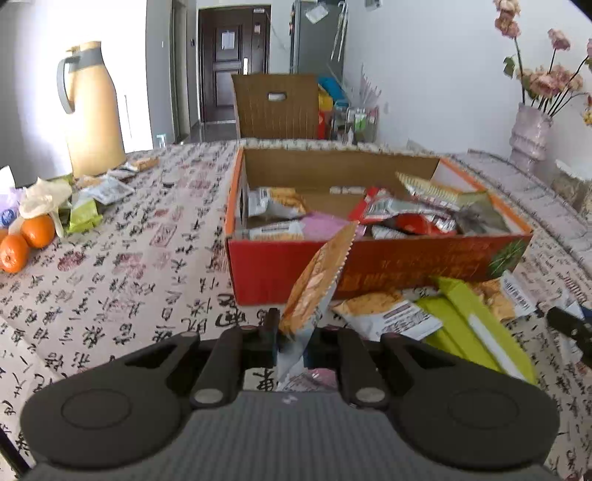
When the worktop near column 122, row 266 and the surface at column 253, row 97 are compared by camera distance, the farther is the surface at column 253, row 97.
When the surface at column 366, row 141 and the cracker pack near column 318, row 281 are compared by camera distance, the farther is the surface at column 366, row 141.
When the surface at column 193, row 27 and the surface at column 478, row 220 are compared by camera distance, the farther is the surface at column 193, row 27.
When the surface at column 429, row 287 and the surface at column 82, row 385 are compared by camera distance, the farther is the surface at column 429, row 287.
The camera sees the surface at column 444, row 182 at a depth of 15.2 inches.
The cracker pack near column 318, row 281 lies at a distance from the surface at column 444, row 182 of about 15.2 inches.
